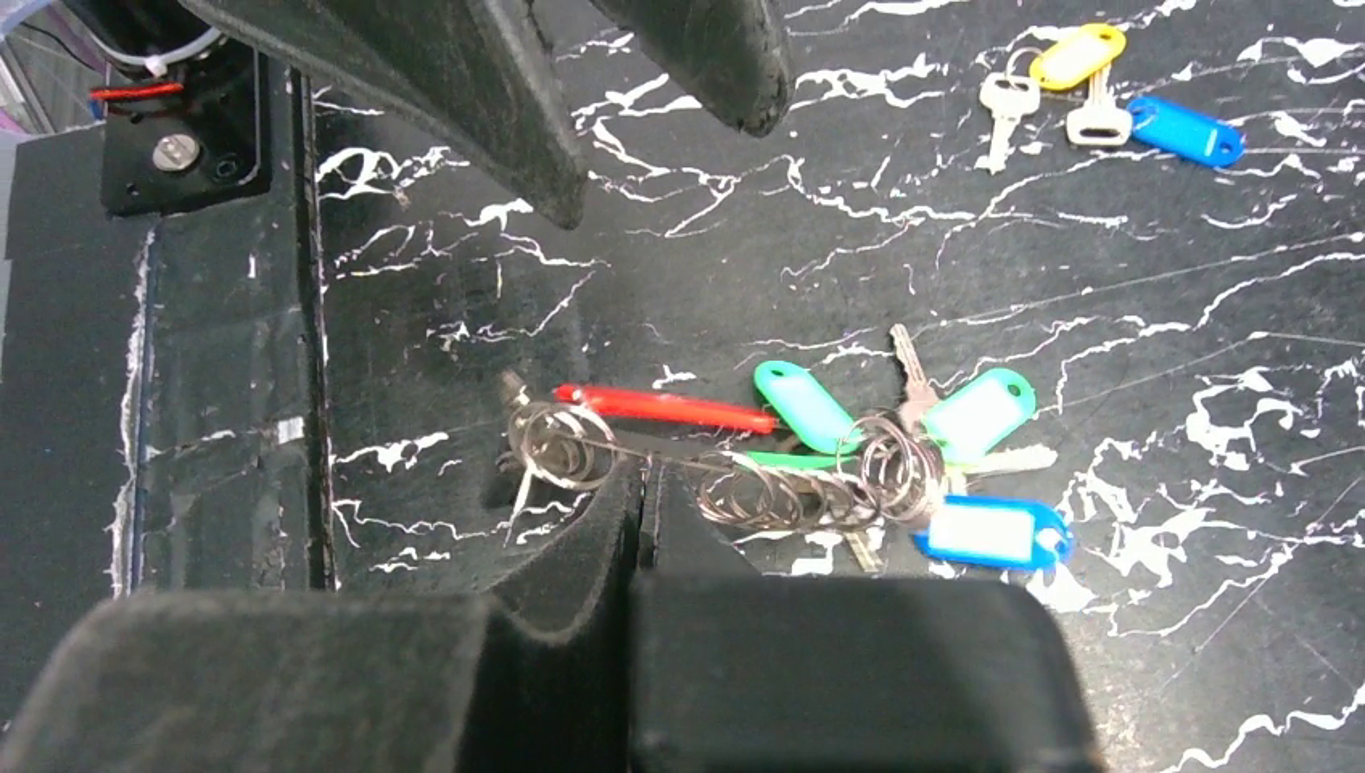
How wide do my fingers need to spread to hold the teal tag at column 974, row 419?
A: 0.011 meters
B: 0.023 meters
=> B: 0.023 meters
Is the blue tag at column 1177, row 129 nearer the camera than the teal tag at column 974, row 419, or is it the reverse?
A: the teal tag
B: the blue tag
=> A: the teal tag
